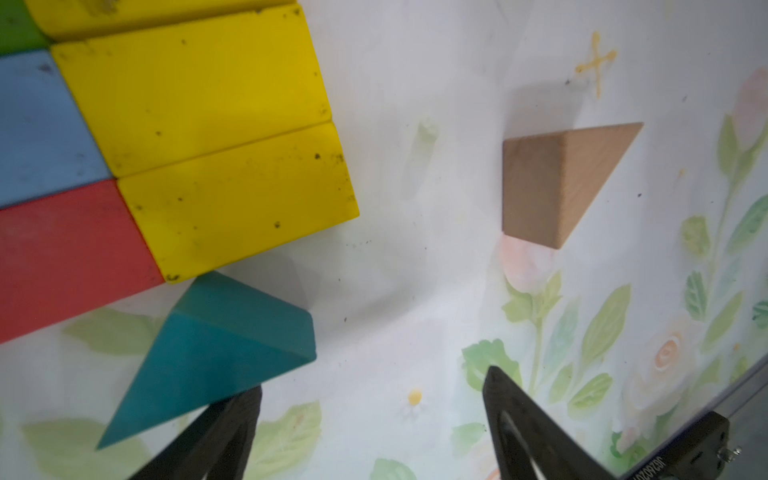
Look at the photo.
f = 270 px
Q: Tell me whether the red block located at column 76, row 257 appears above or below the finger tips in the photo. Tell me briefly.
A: In the photo, the red block located at column 76, row 257 is above the finger tips.
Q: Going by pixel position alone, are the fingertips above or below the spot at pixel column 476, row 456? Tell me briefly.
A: The fingertips appear above the spot at pixel column 476, row 456 in the photo.
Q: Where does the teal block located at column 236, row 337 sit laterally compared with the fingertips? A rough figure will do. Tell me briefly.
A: Approximately 38 mm left.
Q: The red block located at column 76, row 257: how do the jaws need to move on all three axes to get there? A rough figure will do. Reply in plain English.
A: 80 mm left, 50 mm up and 1 mm back to reach the red block located at column 76, row 257.
